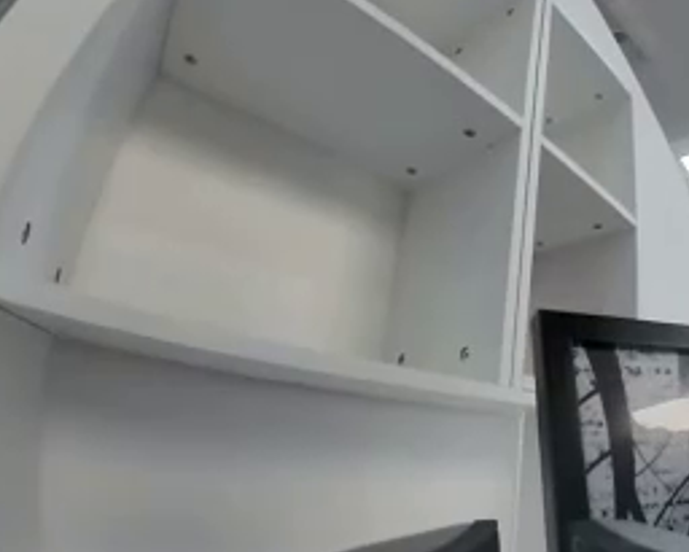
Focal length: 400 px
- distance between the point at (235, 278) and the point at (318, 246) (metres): 0.12
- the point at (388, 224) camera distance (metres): 0.64
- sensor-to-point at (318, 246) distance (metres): 0.58
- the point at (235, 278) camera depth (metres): 0.53
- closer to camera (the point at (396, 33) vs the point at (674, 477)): point at (674, 477)
